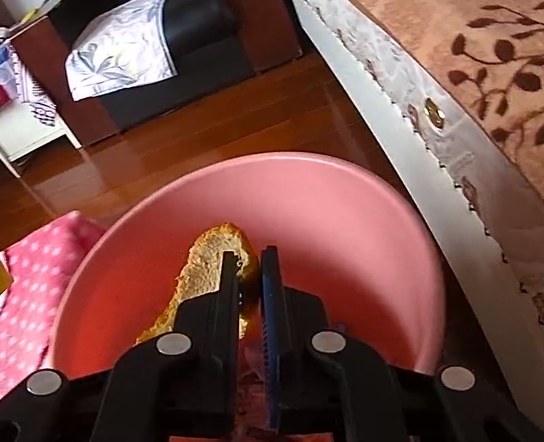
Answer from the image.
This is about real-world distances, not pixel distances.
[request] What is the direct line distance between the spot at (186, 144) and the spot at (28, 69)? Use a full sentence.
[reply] The distance of the spot at (186, 144) from the spot at (28, 69) is about 63.8 cm.
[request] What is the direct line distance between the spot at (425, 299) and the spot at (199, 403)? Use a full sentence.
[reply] The distance of the spot at (425, 299) from the spot at (199, 403) is about 13.4 cm.
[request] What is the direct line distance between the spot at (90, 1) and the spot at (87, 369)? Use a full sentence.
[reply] The distance of the spot at (90, 1) from the spot at (87, 369) is about 164.7 cm.
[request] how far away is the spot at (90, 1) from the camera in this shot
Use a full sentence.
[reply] In camera coordinates, the spot at (90, 1) has a depth of 141.3 cm.
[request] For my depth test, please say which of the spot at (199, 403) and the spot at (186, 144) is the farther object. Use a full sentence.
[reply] Between the spot at (199, 403) and the spot at (186, 144), the object deeper in the scene is the spot at (186, 144).
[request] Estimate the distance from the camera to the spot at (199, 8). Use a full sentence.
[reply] Judging by eye, the spot at (199, 8) is 117.9 cm from the camera.
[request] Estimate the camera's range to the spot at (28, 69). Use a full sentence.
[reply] The estimated depth of the spot at (28, 69) from the camera is 121.9 cm.
